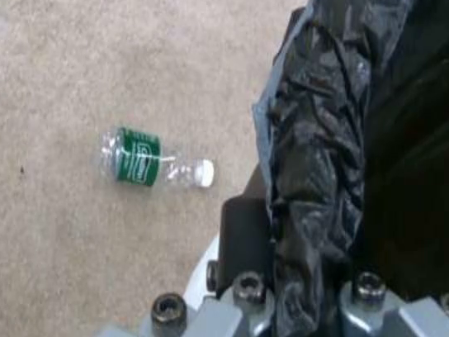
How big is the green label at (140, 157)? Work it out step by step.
Actual span ~ 5.2 cm
Edges: (121, 156), (160, 159)
Span in the image = sqrt((160 - 121)**2 + (159 - 156)**2) = 39 px
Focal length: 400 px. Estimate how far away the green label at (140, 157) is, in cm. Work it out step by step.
Depth = focal length * actual span / span in the image = 400 * 5.2 / 39 = 53.3 cm
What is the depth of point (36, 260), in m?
0.49
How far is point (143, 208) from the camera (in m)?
0.58
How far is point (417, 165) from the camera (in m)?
0.20
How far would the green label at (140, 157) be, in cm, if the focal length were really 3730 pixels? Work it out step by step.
Depth = focal length * actual span / span in the image = 3730 * 5.2 / 39 = 497.3 cm
